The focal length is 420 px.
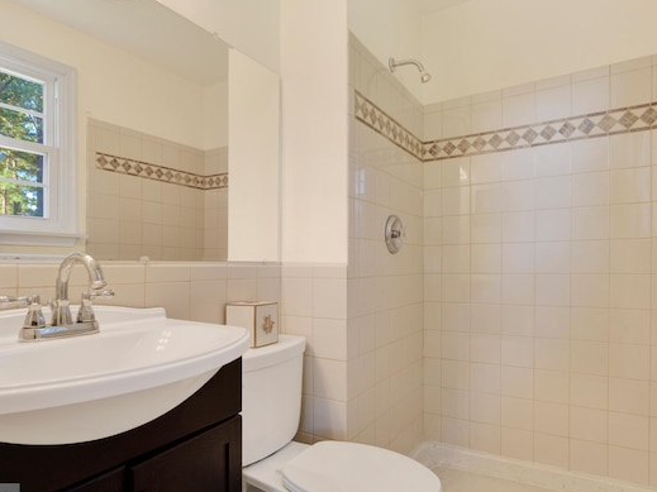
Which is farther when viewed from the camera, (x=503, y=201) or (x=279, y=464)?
(x=503, y=201)

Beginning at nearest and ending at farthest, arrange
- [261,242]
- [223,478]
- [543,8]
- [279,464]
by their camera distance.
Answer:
[223,478] < [279,464] < [261,242] < [543,8]

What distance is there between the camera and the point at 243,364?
49.2 inches

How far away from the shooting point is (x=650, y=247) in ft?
5.84

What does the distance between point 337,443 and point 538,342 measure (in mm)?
1177

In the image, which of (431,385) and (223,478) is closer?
(223,478)

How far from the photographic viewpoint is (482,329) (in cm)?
214

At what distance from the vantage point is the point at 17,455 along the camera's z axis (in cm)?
60

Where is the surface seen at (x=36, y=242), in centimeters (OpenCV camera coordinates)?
(-72, -1, 104)

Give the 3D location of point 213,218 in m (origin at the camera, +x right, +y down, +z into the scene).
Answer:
(-0.42, -0.10, 1.54)

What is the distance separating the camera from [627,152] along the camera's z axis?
1.83 meters

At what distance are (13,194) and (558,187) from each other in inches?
82.0

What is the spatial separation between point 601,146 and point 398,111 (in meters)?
0.94

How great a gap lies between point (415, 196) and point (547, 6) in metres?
1.10

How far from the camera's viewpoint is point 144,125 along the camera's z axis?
1.33 metres

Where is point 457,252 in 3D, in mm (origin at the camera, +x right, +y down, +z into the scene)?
(690, 33, 2213)

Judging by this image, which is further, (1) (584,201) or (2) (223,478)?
(1) (584,201)

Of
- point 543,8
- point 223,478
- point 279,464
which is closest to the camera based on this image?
point 223,478

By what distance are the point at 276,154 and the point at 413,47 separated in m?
1.07

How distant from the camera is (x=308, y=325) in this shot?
168cm

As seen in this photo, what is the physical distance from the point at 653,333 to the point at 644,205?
555 millimetres

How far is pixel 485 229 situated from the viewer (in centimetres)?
214

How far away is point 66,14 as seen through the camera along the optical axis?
1.11 metres
